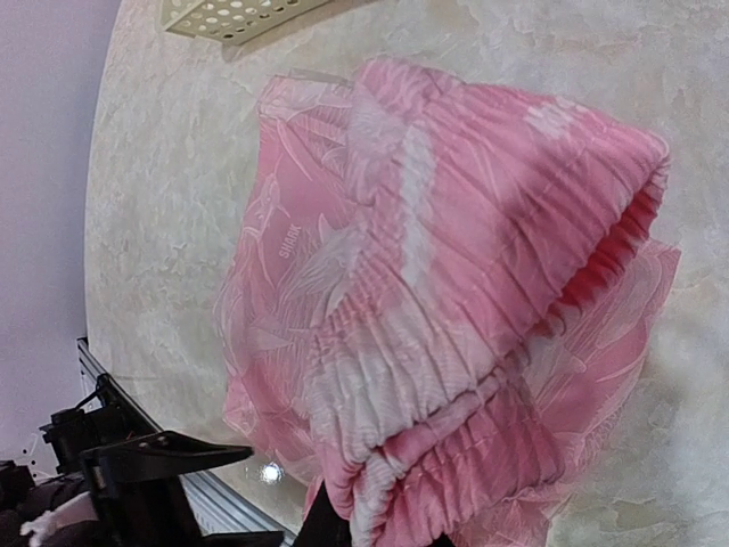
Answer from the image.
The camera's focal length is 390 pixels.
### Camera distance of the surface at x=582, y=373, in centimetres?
19.2 cm

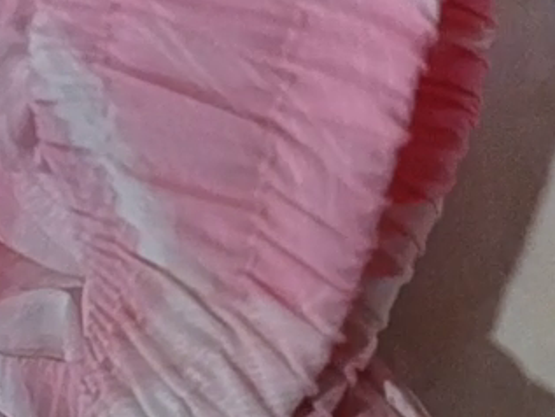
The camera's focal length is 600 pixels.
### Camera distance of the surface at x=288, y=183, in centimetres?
8.2 cm

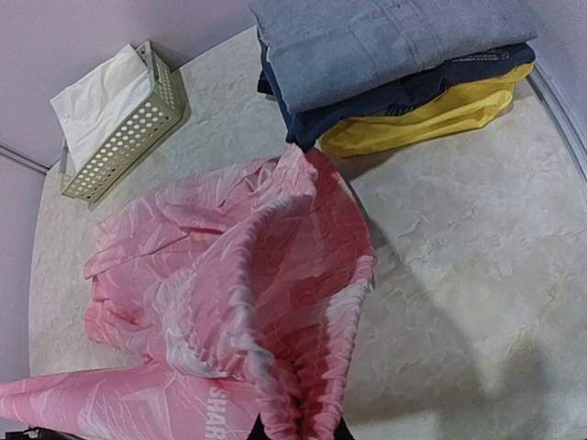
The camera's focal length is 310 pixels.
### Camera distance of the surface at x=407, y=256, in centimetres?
28.7 cm

